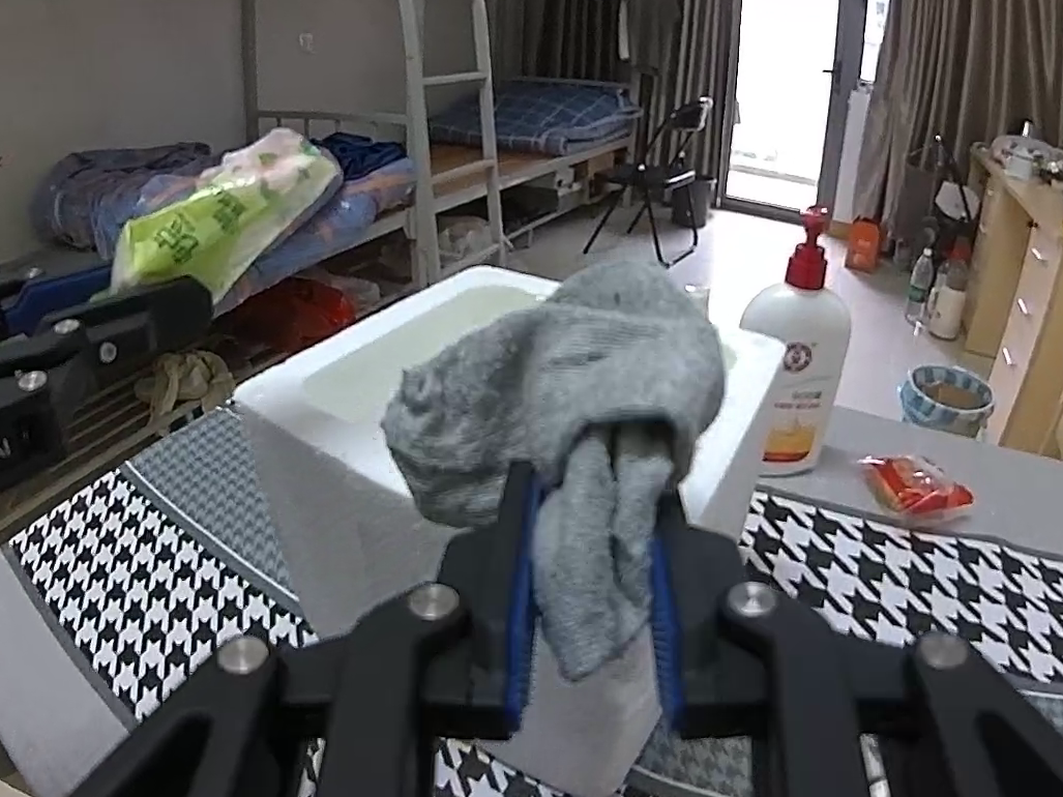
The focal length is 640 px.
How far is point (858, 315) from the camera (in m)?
2.57
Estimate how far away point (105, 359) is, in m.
0.12
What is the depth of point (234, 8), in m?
2.08
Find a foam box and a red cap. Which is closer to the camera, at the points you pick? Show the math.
Foam box: pixel (355, 539), depth ≈ 20.6 cm
Red cap: pixel (808, 263), depth ≈ 38.6 cm
Depths: 20.6 < 38.6
Closer to the camera: foam box
